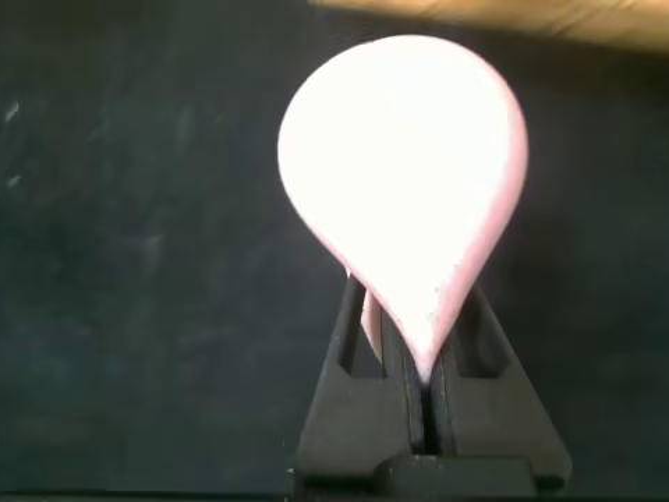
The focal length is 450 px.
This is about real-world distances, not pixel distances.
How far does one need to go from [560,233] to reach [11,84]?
0.292 metres

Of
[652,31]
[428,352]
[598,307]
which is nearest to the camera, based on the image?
[428,352]

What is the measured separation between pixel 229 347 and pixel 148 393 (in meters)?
0.065

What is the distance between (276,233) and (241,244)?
0.021 m

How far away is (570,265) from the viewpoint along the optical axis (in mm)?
221

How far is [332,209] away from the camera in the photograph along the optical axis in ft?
0.313

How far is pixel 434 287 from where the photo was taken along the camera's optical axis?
3.48 inches

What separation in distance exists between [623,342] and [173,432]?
0.894 ft

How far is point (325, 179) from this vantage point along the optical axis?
9.5 centimetres

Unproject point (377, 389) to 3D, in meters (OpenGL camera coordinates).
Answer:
(0.008, -0.025, -0.080)

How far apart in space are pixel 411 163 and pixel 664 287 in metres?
0.200

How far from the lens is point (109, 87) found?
0.782 feet

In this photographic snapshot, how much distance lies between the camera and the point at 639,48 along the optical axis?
7.48 inches

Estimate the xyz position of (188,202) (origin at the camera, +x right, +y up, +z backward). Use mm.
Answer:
(-77, 26, -248)

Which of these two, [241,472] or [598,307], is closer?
[598,307]

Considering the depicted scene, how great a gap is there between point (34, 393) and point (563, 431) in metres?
0.329

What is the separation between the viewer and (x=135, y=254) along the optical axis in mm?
263

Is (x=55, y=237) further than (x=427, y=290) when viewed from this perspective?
Yes

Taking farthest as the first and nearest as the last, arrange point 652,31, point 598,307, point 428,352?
point 598,307
point 652,31
point 428,352

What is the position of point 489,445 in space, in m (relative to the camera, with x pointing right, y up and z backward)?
(0.025, -0.031, -0.070)

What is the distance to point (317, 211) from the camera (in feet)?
0.321

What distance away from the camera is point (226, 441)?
0.949ft

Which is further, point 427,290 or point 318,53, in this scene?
point 318,53
